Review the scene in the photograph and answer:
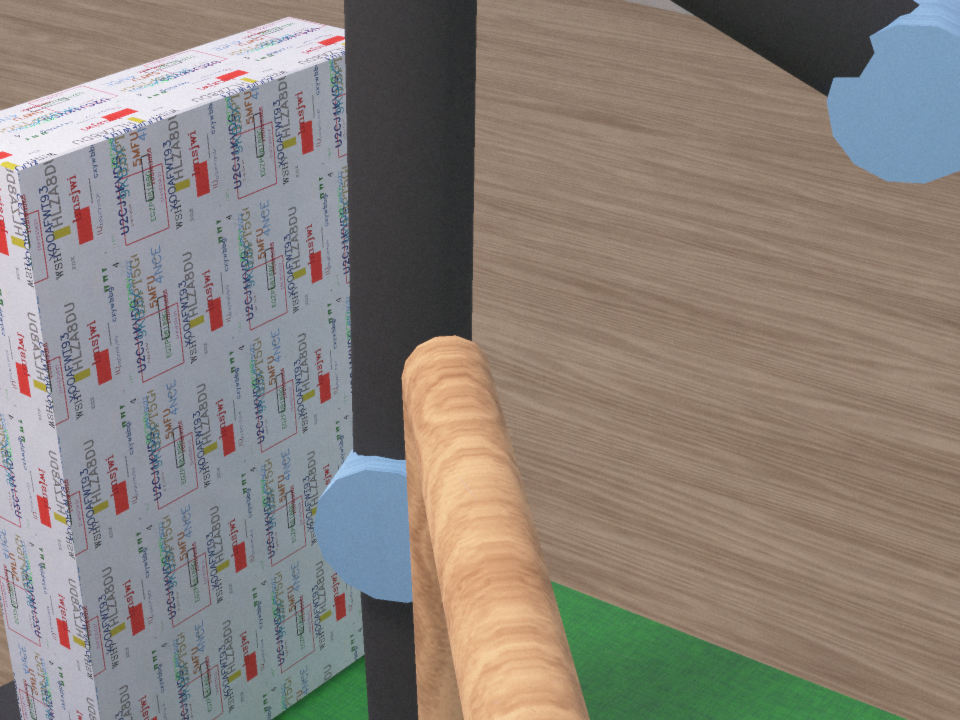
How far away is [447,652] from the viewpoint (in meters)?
0.556

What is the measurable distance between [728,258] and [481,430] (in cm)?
241.9

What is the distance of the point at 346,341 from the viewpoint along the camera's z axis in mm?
791

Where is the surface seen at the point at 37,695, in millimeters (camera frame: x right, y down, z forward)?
(-190, 144, 761)

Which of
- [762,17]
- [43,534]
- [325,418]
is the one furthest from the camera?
[325,418]

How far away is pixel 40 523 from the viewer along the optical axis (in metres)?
0.705

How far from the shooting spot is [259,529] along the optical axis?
2.557 ft

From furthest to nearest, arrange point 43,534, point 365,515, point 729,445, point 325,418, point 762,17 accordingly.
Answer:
point 729,445
point 325,418
point 43,534
point 365,515
point 762,17

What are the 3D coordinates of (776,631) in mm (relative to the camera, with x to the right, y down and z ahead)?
(325, 297, 1944)

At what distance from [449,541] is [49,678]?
1.225 ft

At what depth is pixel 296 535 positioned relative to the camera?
2.626 feet

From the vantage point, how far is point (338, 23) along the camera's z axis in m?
4.101

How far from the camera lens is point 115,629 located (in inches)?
28.58

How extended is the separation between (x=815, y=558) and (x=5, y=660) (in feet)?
3.028

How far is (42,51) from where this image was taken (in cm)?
395.8

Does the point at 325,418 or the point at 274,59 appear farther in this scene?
the point at 325,418

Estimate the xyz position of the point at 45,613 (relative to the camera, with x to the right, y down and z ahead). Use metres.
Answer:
(-0.179, 0.104, 0.730)

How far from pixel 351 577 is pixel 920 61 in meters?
0.272

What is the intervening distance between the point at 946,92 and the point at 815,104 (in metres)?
2.993

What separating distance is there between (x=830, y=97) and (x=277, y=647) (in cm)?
37.0

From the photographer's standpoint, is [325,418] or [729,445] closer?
[325,418]

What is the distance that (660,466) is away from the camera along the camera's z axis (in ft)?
7.441
